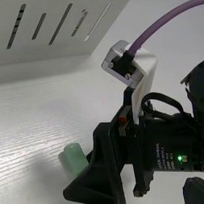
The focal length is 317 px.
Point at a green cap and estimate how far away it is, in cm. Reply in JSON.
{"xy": [73, 159], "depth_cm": 41.1}
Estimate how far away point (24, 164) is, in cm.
38.9
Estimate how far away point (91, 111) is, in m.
0.469
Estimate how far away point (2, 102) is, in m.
0.408
